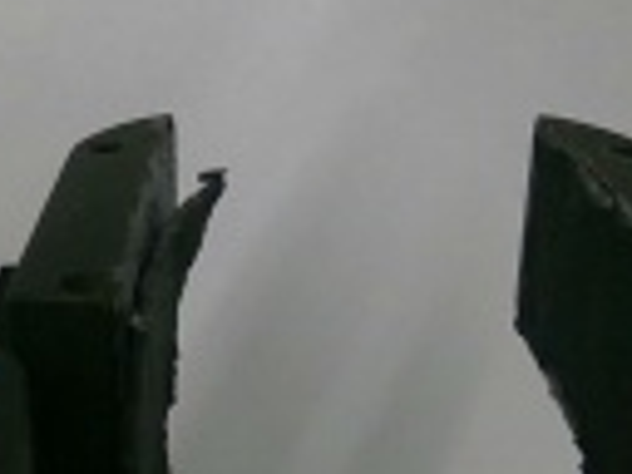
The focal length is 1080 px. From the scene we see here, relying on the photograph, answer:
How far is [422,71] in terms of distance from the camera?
0.661 feet

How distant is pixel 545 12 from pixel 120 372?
0.158 meters

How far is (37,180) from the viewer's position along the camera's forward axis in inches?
7.15

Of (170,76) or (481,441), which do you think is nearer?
(481,441)

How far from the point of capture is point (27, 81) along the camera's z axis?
19.0 centimetres

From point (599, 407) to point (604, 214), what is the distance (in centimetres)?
1.5

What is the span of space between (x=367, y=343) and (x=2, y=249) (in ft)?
0.203

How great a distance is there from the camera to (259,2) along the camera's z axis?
0.668 ft

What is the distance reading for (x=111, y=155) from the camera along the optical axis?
0.094 metres

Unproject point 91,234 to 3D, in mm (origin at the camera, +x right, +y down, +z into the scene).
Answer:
(-17, 0, 81)

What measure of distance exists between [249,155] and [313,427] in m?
0.049

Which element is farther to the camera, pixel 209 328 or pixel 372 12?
pixel 372 12

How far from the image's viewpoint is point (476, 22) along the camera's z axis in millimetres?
208

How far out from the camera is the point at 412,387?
175mm

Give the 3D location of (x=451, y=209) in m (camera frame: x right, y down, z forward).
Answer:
(0.023, -0.005, 0.190)

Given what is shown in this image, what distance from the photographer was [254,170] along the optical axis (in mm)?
188

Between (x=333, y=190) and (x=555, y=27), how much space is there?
59 mm

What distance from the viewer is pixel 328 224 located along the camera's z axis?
0.609ft

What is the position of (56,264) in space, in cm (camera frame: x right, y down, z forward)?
(-1.9, 0.2, 7.7)

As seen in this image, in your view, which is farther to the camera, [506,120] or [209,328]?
[506,120]

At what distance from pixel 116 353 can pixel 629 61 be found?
15.9 cm
